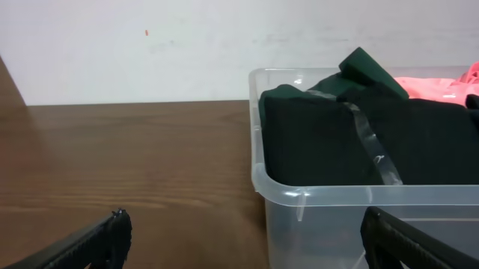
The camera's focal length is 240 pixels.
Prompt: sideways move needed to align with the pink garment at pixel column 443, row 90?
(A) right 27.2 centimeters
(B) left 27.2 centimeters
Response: A

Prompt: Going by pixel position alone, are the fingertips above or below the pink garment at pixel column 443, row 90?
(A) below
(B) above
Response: A

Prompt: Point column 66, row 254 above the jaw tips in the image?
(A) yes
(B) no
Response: B

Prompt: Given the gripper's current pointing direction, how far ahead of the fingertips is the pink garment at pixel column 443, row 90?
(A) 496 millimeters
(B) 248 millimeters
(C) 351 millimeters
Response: B

